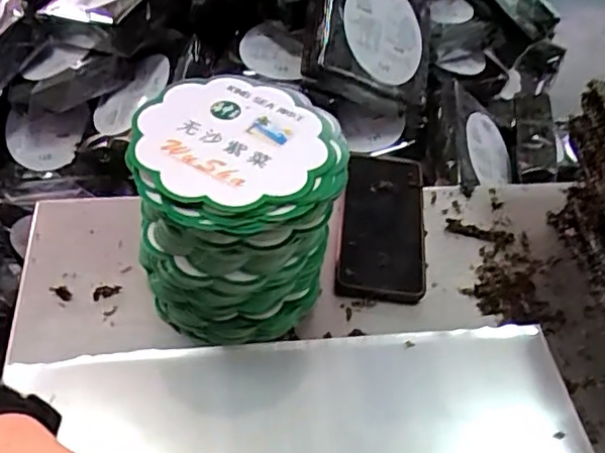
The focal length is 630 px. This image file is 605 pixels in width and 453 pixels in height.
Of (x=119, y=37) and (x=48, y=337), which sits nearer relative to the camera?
(x=48, y=337)

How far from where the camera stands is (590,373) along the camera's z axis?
1.641ft

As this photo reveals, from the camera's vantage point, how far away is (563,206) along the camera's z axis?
0.61 m

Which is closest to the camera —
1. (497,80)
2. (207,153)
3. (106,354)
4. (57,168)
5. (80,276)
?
(207,153)

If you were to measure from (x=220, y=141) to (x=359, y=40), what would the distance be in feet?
1.59

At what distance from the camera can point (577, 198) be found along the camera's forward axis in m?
0.58

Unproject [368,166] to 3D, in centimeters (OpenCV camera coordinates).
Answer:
(6.5, -5.9, 62.1)

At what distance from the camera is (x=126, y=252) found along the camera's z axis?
53.7 centimetres

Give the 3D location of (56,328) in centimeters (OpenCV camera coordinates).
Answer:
(-19.3, 8.0, 48.6)

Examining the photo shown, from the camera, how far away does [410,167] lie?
2.012 ft

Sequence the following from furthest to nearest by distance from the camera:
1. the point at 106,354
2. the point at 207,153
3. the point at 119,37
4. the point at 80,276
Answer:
the point at 119,37 > the point at 80,276 > the point at 106,354 > the point at 207,153

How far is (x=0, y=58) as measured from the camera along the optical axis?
0.97m

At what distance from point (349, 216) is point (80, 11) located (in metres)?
0.59

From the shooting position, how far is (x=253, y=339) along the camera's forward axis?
1.595 ft

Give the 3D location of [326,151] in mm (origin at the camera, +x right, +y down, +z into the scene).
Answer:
(17, -51, 430)

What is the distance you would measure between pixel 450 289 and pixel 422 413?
0.12m

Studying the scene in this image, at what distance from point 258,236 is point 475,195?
0.29 m

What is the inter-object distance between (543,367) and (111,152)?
0.69m

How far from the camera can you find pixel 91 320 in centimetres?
49.2

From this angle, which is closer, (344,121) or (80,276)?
(80,276)

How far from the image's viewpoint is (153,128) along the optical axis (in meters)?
0.43

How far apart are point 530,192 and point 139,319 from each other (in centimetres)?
39.1

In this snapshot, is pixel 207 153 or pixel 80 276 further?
pixel 80 276
